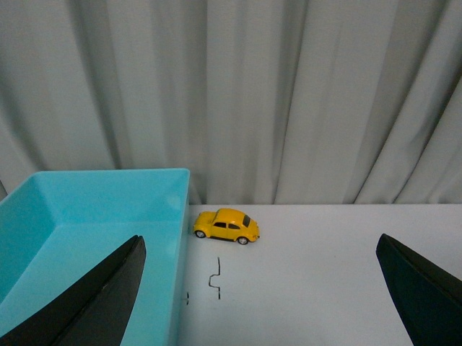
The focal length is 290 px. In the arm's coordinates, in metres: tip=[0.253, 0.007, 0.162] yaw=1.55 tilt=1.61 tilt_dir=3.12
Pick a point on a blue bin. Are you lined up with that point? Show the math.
Blue bin: at (183, 215)
Where the gripper would land, going straight down: below the picture
Offset right in the picture ≈ -0.064 m
Offset up in the picture ≈ 0.218 m
Picture right, in the arm's axes = (cos(yaw), sin(yaw)) = (cos(1.55), sin(1.55)) = (0.021, 1.000)
Picture up, in the arm's axes = (-sin(yaw), cos(yaw)) = (-1.000, 0.021)
Move = offset right × picture right + offset up × picture up = -0.064 × (0.021, 1.000) + 0.218 × (-1.000, 0.021) = (-0.219, -0.059) m
Target = tip + move = (0.253, 0.007) + (-0.219, -0.059) = (0.034, -0.052) m
Distance to move = √((-0.219)² + (-0.059)²) = 0.227 m
Lined up (within 0.02 m)? 0.227 ≥ 0.02, so no
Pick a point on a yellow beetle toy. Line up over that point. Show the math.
Yellow beetle toy: at (227, 225)
Where the gripper would land, going straight down: below the picture
Offset right in the picture ≈ -0.008 m
Offset up in the picture ≈ 0.277 m
Picture right, in the arm's axes = (cos(yaw), sin(yaw)) = (cos(1.55), sin(1.55)) = (0.021, 1.000)
Picture up, in the arm's axes = (-sin(yaw), cos(yaw)) = (-1.000, 0.021)
Move = offset right × picture right + offset up × picture up = -0.008 × (0.021, 1.000) + 0.277 × (-1.000, 0.021) = (-0.277, -0.002) m
Target = tip + move = (0.253, 0.007) + (-0.277, -0.002) = (-0.024, 0.005) m
Distance to move = √((-0.277)² + (-0.002)²) = 0.277 m
Already lined up (within 0.02 m)? 0.277 ≥ 0.02, so no
